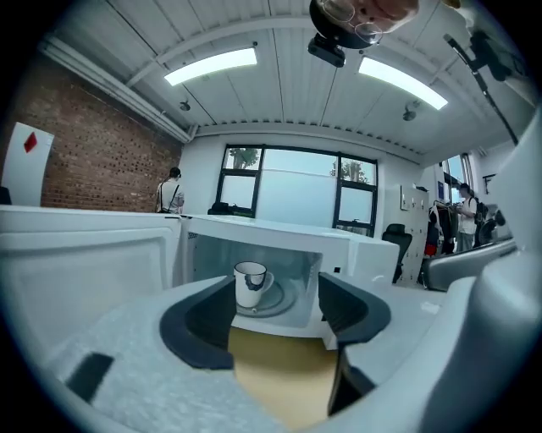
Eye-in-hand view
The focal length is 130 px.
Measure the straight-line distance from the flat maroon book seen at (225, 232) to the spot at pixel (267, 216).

There isn't a flat maroon book in this view.

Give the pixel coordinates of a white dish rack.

This photo doesn't show any white dish rack.

Could you estimate how far the spot at pixel (314, 128) is from the camera?

The depth is 2.10 metres.

At which pixel can you see a person, and how far away, in m?

(171, 190), 1.61 metres

is there a microwave here

yes

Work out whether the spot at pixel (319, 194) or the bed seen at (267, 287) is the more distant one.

There isn't a bed in this view.

